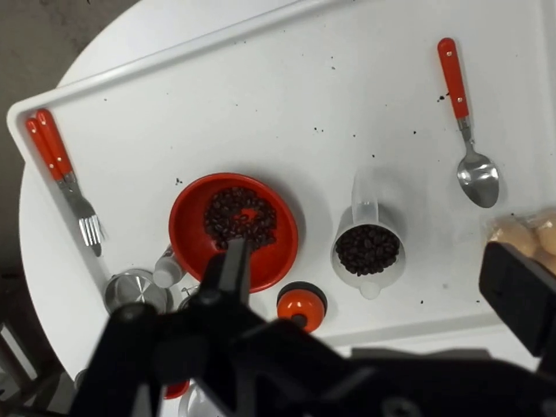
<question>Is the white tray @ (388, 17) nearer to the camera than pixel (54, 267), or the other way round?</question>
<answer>The white tray @ (388, 17).</answer>
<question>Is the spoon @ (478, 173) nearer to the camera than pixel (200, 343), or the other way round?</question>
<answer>Pixel (200, 343).</answer>
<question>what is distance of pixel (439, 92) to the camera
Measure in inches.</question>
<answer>18.6 in.</answer>
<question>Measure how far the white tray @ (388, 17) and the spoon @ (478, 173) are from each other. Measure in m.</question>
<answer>0.201 m.</answer>
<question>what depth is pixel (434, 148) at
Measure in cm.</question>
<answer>49.6 cm.</answer>
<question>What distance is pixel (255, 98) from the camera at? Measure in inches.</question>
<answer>20.2 in.</answer>
